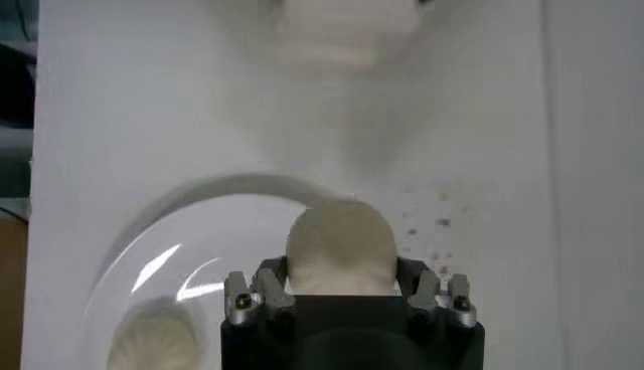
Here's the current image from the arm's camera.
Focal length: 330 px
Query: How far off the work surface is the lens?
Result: The camera is at 39.2 centimeters.
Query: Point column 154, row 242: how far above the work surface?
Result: Its height is 2.2 centimeters.
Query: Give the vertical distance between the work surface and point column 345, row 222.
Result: Its height is 20.9 centimeters.
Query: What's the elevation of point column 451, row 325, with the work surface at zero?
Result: Its height is 27.1 centimeters.
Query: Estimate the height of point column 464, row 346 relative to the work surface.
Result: Its height is 28.2 centimeters.
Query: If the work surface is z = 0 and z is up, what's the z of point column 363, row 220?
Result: Its height is 20.8 centimeters.
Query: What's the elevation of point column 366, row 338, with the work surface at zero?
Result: Its height is 28.2 centimeters.
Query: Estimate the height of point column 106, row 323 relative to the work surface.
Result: Its height is 1.5 centimeters.
